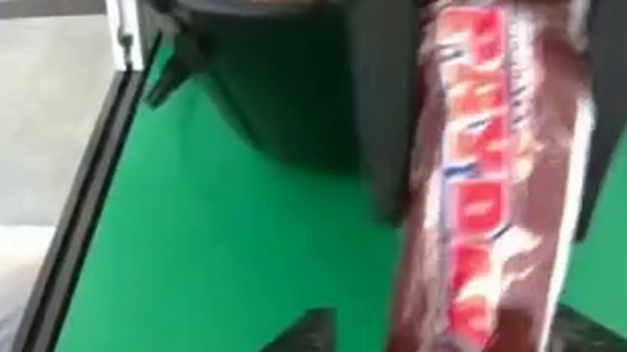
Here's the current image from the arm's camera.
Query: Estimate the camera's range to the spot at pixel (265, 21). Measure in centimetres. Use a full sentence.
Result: The estimated depth of the spot at pixel (265, 21) from the camera is 23.2 centimetres.
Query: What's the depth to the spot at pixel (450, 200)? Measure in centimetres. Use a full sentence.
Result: In this image, the depth of the spot at pixel (450, 200) is roughly 9.8 centimetres.
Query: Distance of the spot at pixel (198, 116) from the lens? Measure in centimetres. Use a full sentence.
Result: Relative to the camera, the spot at pixel (198, 116) sits at a depth of 39.7 centimetres.
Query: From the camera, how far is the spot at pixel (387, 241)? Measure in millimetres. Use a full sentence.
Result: The spot at pixel (387, 241) has a depth from the camera of 323 millimetres.
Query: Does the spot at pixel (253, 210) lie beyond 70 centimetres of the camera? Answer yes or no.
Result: No.
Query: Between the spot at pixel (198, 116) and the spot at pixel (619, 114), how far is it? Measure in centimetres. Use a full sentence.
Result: The segment joining the spot at pixel (619, 114) and the spot at pixel (198, 116) has a length of 31.4 centimetres.
